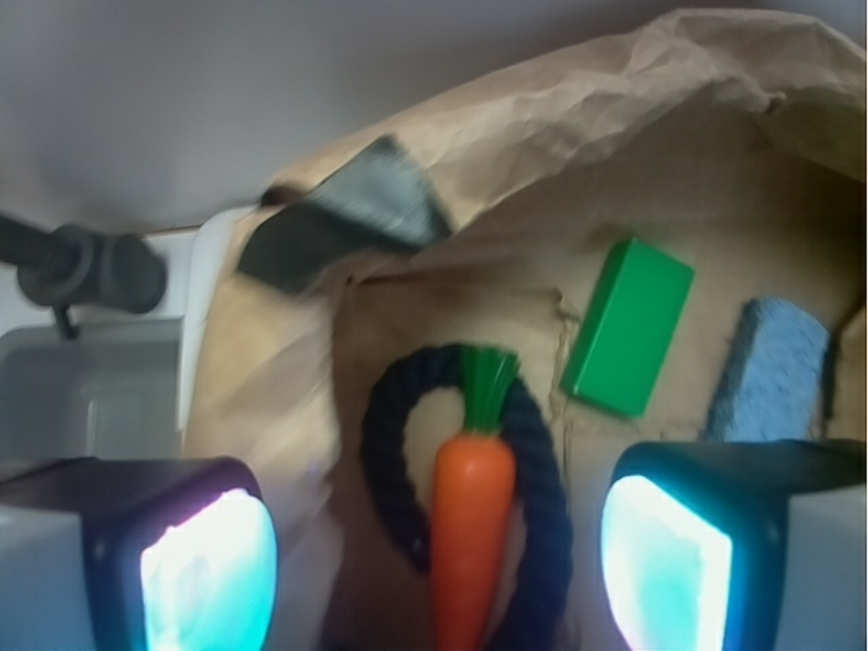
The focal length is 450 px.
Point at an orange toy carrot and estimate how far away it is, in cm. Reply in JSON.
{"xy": [475, 467], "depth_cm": 15.0}
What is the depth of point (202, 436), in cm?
8.4
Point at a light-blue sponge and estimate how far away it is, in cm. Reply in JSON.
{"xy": [769, 380], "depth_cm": 14.6}
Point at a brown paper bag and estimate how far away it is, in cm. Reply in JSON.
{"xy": [700, 134], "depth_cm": 14.1}
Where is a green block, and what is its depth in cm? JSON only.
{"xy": [643, 285], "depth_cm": 16.1}
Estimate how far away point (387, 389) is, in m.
0.177
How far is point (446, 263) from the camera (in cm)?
18.7
